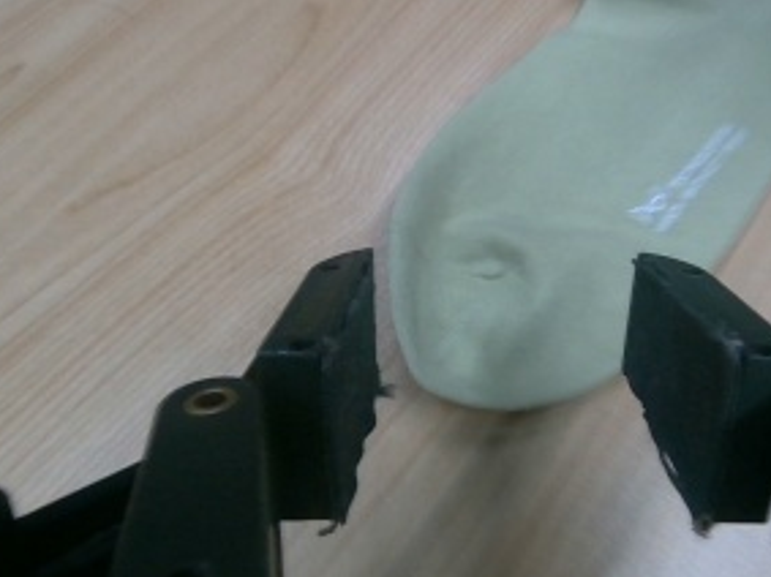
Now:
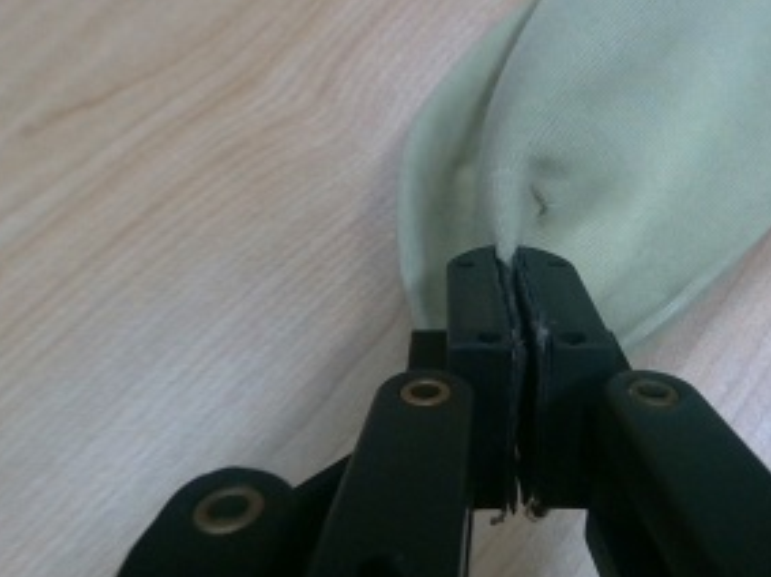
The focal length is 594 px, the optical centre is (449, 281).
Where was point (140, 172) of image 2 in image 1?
[170, 238]
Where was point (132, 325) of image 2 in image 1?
[163, 369]
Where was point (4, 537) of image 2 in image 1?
hidden
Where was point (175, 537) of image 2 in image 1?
on the gripper
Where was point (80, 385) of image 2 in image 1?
[117, 424]
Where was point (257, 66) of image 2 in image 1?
[270, 144]
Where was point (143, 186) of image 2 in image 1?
[172, 249]
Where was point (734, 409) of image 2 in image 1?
hidden
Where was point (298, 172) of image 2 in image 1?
[307, 231]
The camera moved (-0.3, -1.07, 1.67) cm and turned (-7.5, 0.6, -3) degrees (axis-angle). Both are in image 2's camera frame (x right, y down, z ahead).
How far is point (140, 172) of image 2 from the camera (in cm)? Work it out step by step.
In image 1: (170, 238)
Lens distortion: small
Corrected for the turn = (170, 238) rotated by (7.5, -0.6, 3) degrees = (161, 143)
Disparity in y = 143 - 172 = -29 px
Pixels from centre = 143 - 281 = -138 px
Depth = (focal length · move down - pixels from centre · move ahead) / disparity = (594 · (-1.07) - (-138) · 1.67) / (-29) = (-635.58 - (-230.46)) / (-29) = -405.12 / (-29) = 14.0 cm
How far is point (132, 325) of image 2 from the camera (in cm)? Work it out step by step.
In image 1: (163, 369)
Lens distortion: small
Corrected for the turn = (163, 369) rotated by (7.5, -0.6, 3) degrees = (156, 276)
Disparity in y = 276 - 325 = -49 px
Pixels from centre = 276 - 281 = -5 px
Depth = (focal length · move down - pixels from centre · move ahead) / disparity = (594 · (-1.07) - (-5) · 1.67) / (-49) = (-635.58 - (-8.35)) / (-49) = -627.23 / (-49) = 12.8 cm
